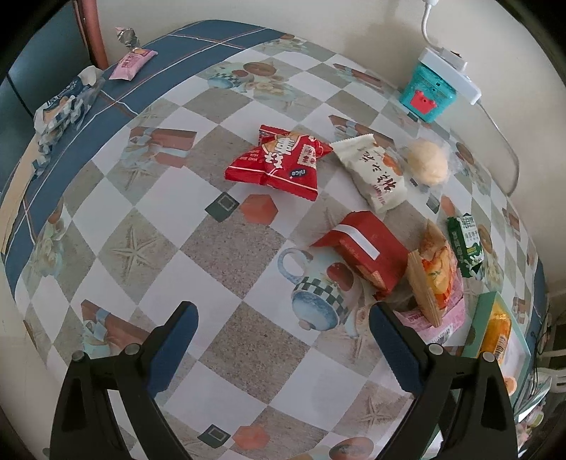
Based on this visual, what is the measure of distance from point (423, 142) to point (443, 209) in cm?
8.8

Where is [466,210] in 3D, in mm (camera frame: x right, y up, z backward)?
(272, 49, -232)

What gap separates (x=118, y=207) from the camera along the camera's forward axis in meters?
0.165

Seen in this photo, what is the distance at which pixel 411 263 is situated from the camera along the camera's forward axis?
0.467ft

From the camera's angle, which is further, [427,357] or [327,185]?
[327,185]

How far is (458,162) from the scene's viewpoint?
197 millimetres

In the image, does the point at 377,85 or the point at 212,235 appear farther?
the point at 377,85

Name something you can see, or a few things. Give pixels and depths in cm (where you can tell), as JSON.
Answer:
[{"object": "pink sweet", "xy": [132, 63]}, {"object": "crumpled wrapper", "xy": [63, 105]}, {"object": "red snack bag", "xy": [283, 163], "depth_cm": 15.9}, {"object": "red box", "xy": [368, 249], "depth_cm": 16.1}, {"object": "white packet", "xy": [374, 173], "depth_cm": 19.3}, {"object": "round bun", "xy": [426, 161], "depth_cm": 19.6}]

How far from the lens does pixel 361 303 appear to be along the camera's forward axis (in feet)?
0.573

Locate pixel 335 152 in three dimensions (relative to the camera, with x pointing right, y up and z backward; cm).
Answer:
(5.4, 9.1, -19.9)

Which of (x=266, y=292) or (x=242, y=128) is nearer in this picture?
(x=266, y=292)

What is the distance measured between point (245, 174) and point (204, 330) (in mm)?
124

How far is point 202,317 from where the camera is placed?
0.153 metres

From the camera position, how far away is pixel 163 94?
0.694ft

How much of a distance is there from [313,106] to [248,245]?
197mm

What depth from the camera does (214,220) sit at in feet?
0.577

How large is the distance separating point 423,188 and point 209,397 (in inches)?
12.43

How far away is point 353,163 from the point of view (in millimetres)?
196
